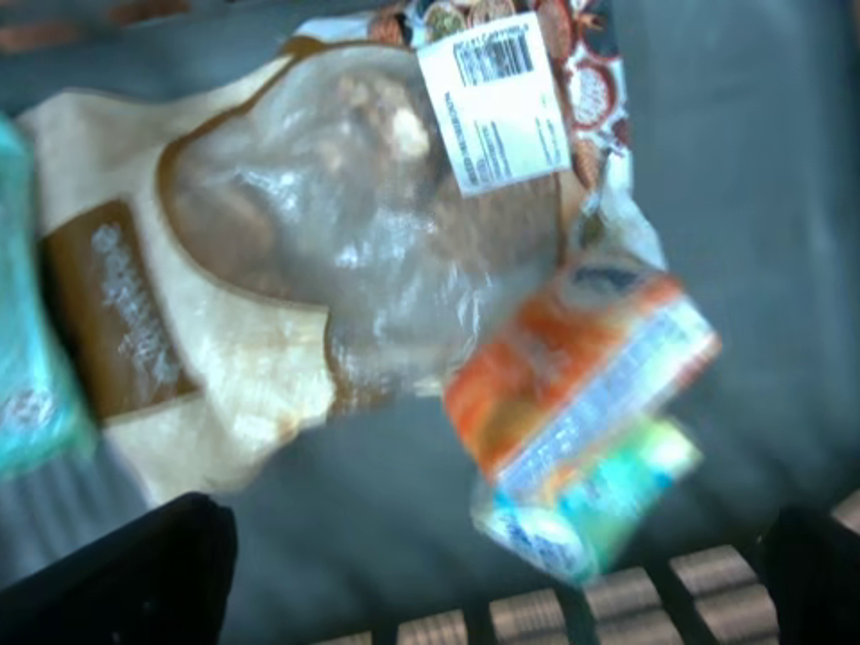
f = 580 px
- fingertips nearer the teal packet at pixel [4, 418] or the orange Kleenex tissue pack: orange Kleenex tissue pack
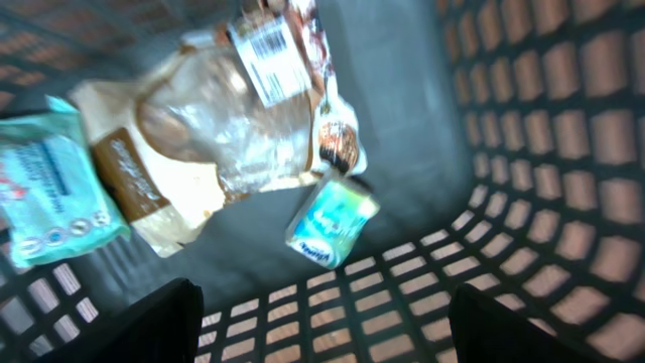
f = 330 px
- fingertips nearer the teal packet at pixel [58, 208] or the basket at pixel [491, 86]: basket
